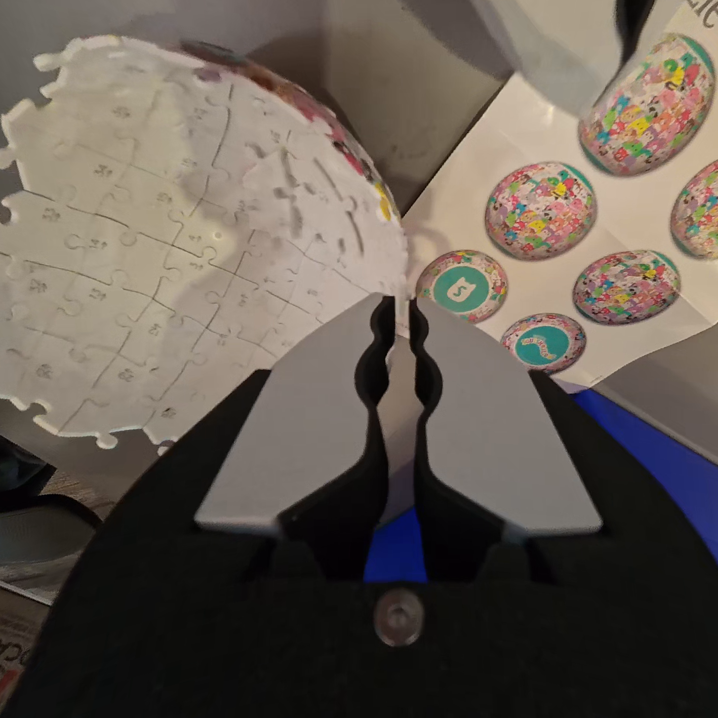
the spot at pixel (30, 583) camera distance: 2829 millimetres
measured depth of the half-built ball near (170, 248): 171 millimetres
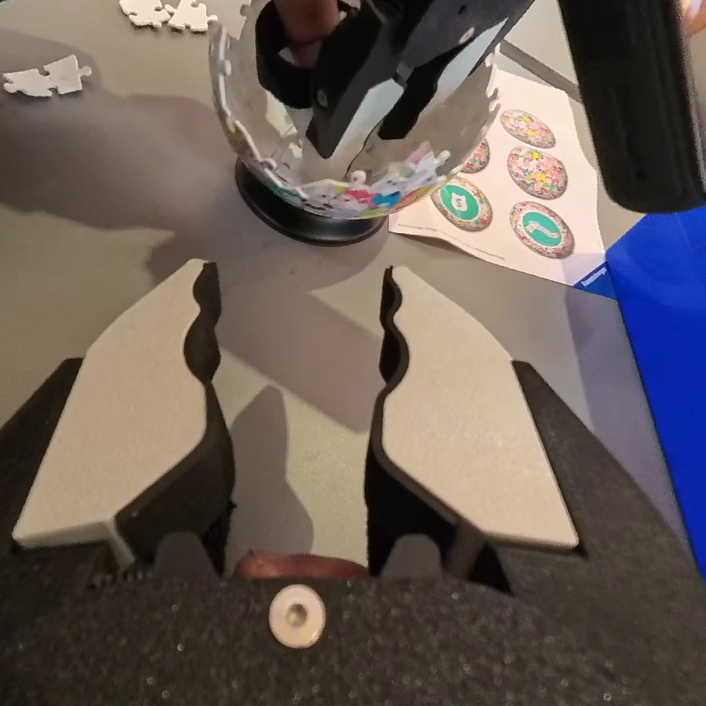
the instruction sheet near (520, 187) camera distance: 307 millimetres
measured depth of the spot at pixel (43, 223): 184 millimetres
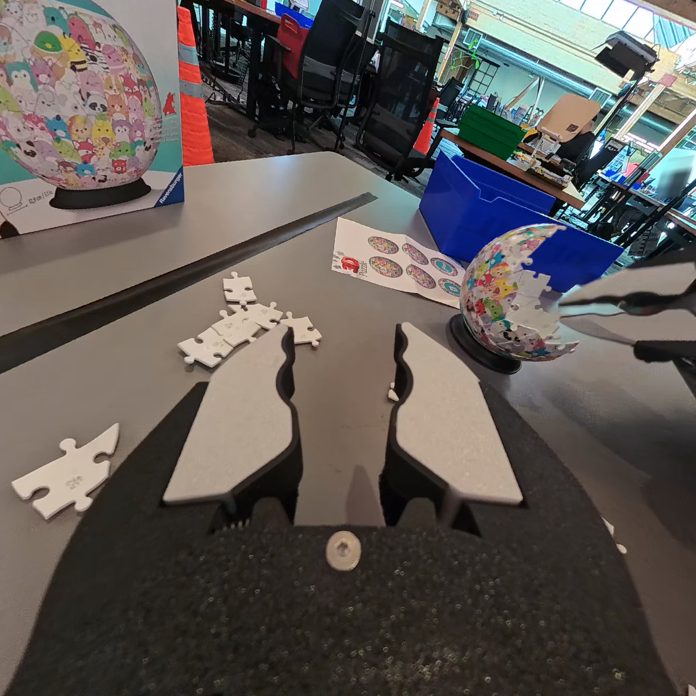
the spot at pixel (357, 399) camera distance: 220 millimetres
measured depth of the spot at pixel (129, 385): 172 millimetres
